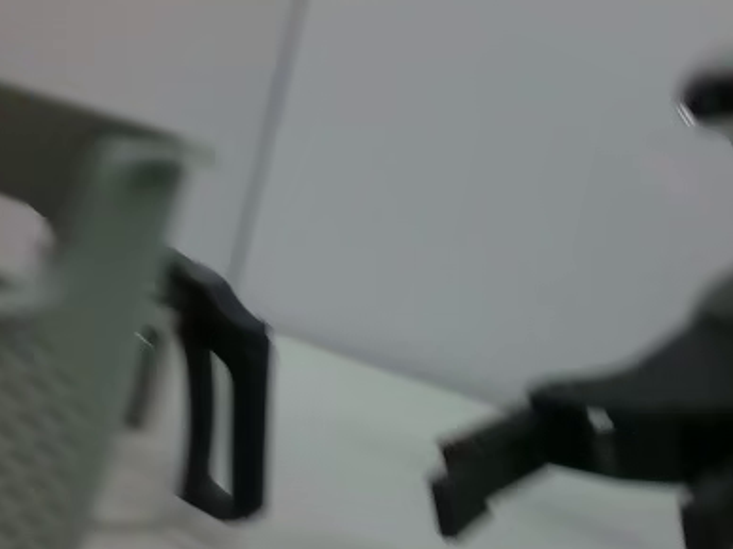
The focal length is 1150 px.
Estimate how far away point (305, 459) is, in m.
0.673
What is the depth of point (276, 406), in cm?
75.6
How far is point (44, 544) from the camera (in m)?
0.320
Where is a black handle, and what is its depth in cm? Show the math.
Location: (218, 327)
Edge pixels: (213, 273), (232, 519)
Size in pixels = √((232 - 213)² + (519 - 273)²) = 247 px
True size ≈ 11.0 cm
Distance from the camera = focal length × true size / size in pixels = 1150 × 11.0 / 247 = 51.2 cm
